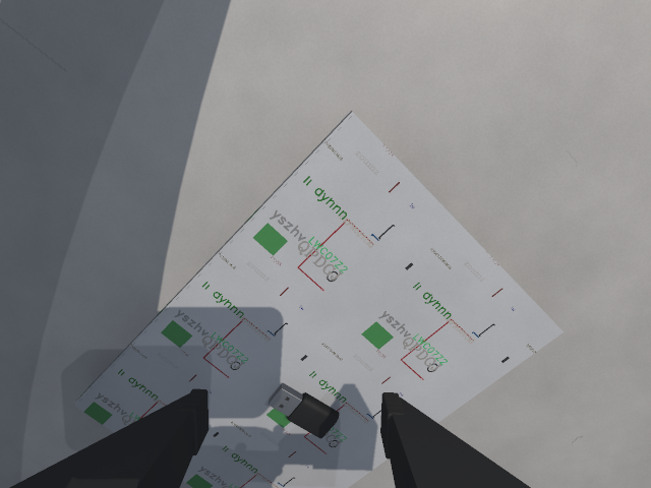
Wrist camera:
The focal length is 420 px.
What is the distance between the camera and the book at (327, 323)? Answer: 19.0 cm
I need to know which is nearer the camera, the surface at (55, 271) or the surface at (119, 5). Answer: the surface at (119, 5)
distance from camera to the plug at (304, 410)? Answer: 19.8 cm
Compute the depth of the surface at (72, 376) in camera coordinates. Answer: 22.5 cm
As seen in the photo, which lies farther from the camera: the surface at (464, 62) or the surface at (412, 372)? Answer: the surface at (412, 372)
